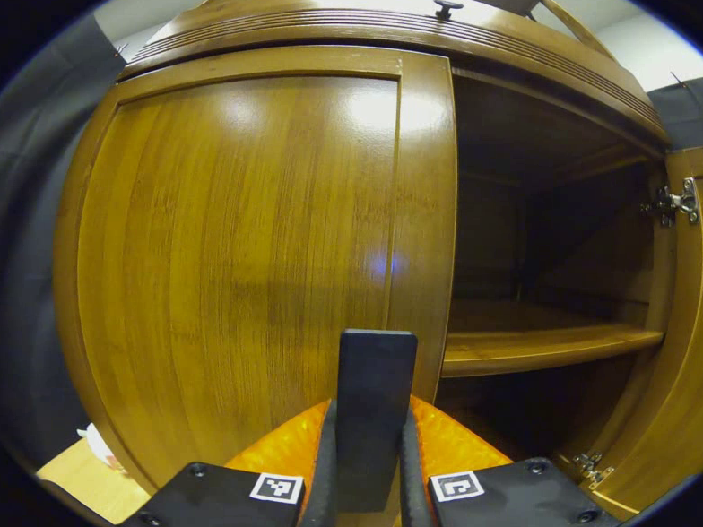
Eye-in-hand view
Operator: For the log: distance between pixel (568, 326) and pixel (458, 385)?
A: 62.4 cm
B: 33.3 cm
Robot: B
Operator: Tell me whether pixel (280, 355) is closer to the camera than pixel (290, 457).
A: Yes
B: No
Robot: B
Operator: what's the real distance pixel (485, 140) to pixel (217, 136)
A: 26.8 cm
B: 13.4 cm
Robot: A
